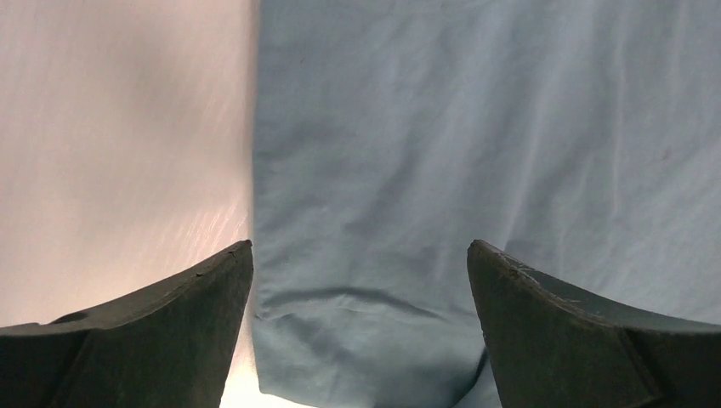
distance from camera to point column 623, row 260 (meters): 0.28
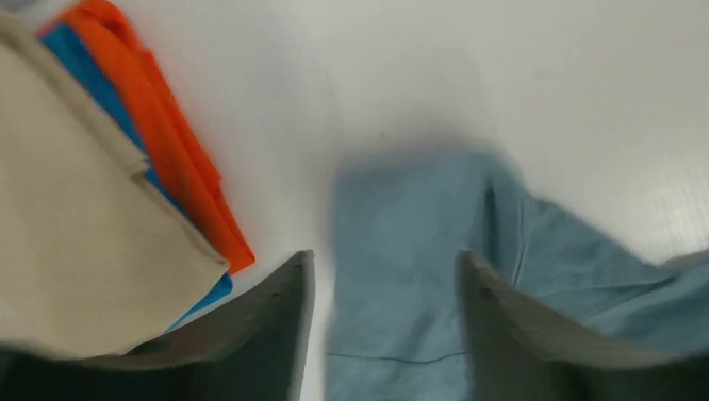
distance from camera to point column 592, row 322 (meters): 0.28
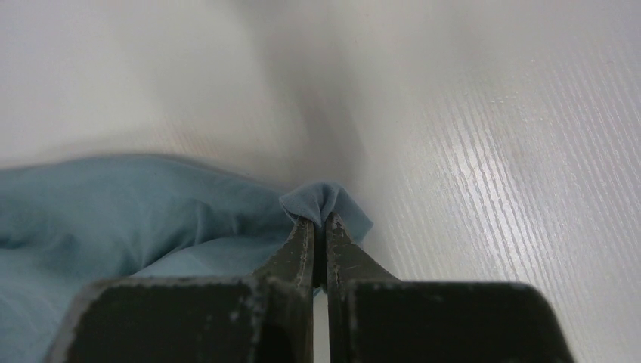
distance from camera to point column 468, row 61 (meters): 0.18
